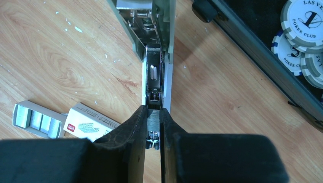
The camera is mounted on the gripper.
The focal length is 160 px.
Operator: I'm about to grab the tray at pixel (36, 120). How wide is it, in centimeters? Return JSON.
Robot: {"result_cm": 3.5}
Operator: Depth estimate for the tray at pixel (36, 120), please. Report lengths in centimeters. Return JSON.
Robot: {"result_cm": 19.0}
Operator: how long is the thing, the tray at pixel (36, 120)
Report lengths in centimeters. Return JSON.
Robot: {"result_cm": 5.9}
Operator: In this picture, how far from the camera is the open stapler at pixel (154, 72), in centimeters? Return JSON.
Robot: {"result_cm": 13.0}
